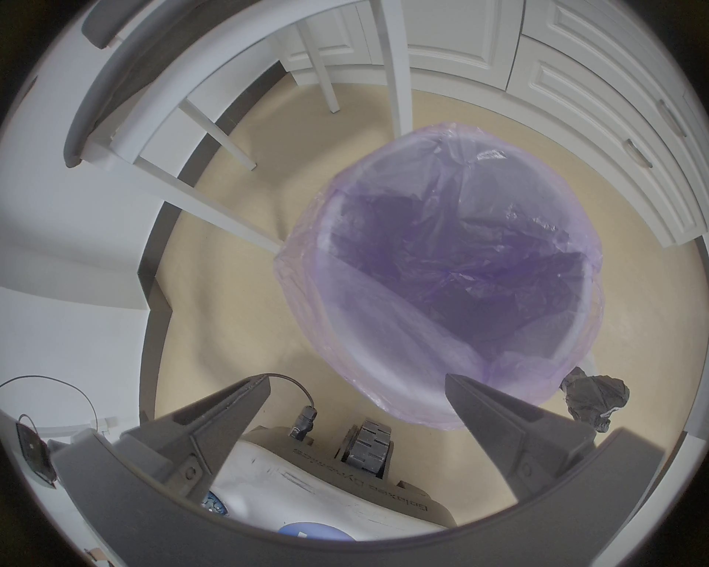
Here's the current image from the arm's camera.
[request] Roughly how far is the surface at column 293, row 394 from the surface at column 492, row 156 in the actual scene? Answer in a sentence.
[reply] Taking depth into account, the surface at column 293, row 394 and the surface at column 492, row 156 are 52.4 cm apart.
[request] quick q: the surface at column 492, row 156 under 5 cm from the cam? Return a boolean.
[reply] False
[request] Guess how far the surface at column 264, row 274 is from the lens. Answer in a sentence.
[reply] Measured from the camera, the surface at column 264, row 274 is 45.4 cm away.
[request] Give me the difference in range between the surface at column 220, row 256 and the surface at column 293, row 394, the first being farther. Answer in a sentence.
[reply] The additional distance from the camera to the surface at column 220, row 256, beyond the surface at column 293, row 394, is 11.9 cm.
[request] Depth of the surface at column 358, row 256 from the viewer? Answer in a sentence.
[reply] The camera sees the surface at column 358, row 256 at a depth of 17.6 cm.
